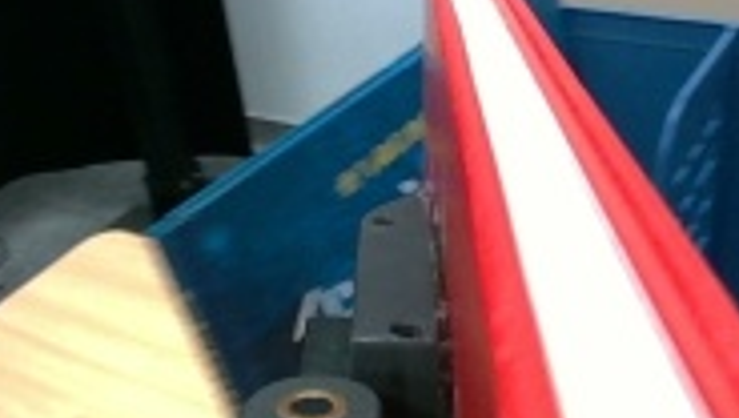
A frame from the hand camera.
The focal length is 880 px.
Which lies at the greater depth: the spot at (704, 34) or the spot at (267, 174)? spot at (704, 34)
For the spot at (218, 371) and the spot at (275, 70), which is farther from the camera? spot at (275, 70)
Estimate depth: the spot at (307, 102). [centimeters] 201.1
